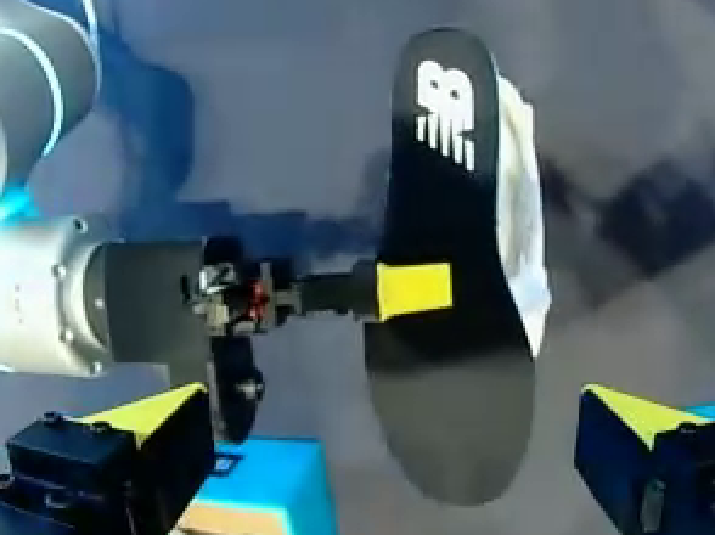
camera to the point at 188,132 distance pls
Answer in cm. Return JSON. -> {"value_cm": 55.3}
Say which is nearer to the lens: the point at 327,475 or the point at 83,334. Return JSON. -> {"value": "point at 83,334"}
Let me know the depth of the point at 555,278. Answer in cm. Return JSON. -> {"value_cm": 50.1}
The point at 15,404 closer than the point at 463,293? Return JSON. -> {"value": false}
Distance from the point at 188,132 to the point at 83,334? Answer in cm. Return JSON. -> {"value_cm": 36.0}
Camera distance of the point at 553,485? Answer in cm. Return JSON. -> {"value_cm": 53.5}
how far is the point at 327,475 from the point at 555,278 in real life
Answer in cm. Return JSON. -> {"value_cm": 34.9}
